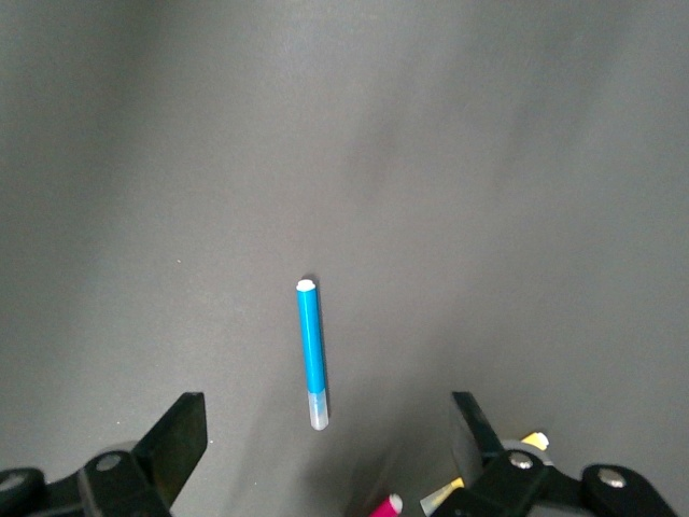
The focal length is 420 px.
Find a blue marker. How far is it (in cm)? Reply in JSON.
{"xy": [307, 298], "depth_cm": 33.5}
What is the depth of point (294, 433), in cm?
37.4
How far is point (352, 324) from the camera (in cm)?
35.6
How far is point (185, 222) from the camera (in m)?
0.33
